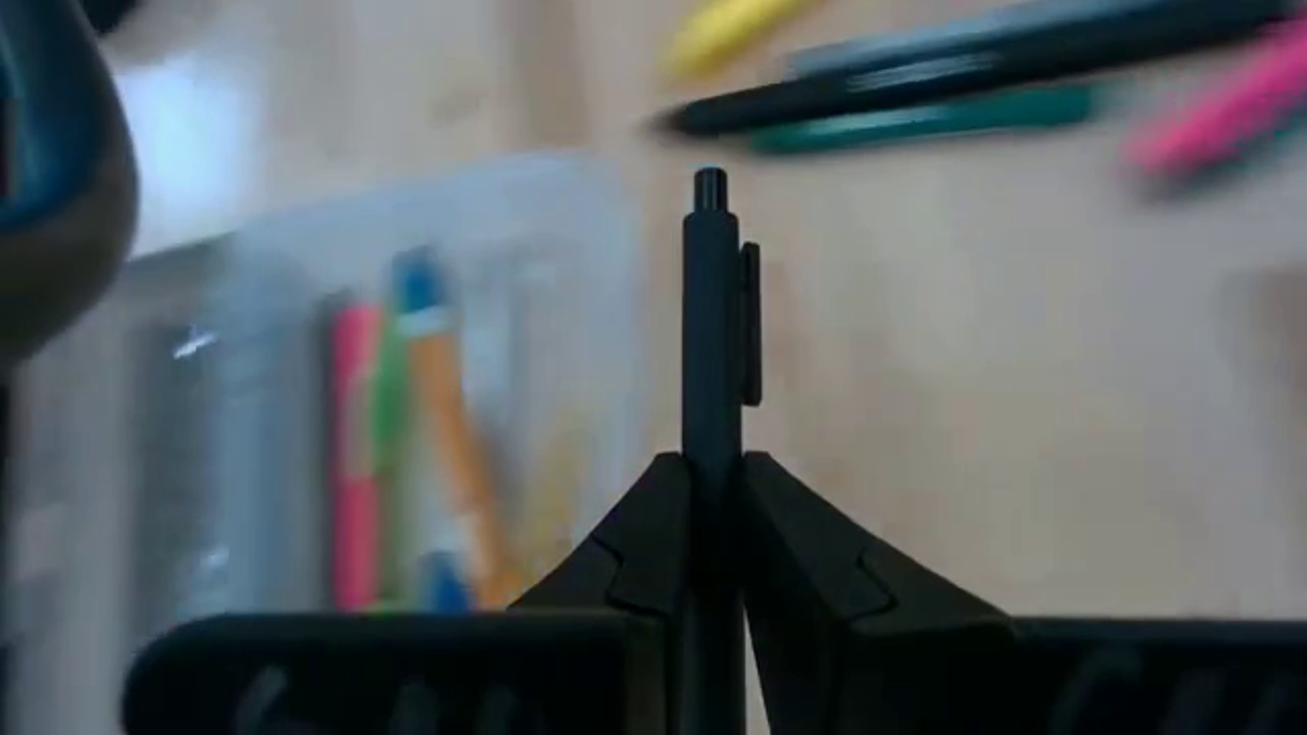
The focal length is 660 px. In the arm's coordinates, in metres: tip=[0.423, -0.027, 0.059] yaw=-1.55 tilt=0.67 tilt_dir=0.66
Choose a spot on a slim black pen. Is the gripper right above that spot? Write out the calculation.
Slim black pen: pixel (713, 307)
Where the gripper would land: (804, 488)
Gap right in the image ≈ 0.004 m
Gap up in the image ≈ 0.029 m
Image right, in the arm's axes = (cos(yaw), sin(yaw)) = (cos(-1.55), sin(-1.55)) = (0.021, -1.000)
Image up, in the arm's axes = (-sin(yaw), cos(yaw)) = (1.000, 0.021)
Move = gap right × image right + gap up × image up = 0.004 × (0.021, -1.000) + 0.029 × (1.000, 0.021) = (0.029, -0.003) m
Target = tip + move = (0.423, -0.027) + (0.029, -0.003) = (0.452, -0.030) m
Distance to move = √(0.029² + (-0.003)²) = 0.029 m
Lined up (within 0.02 m)? 0.029 ≥ 0.02, so no
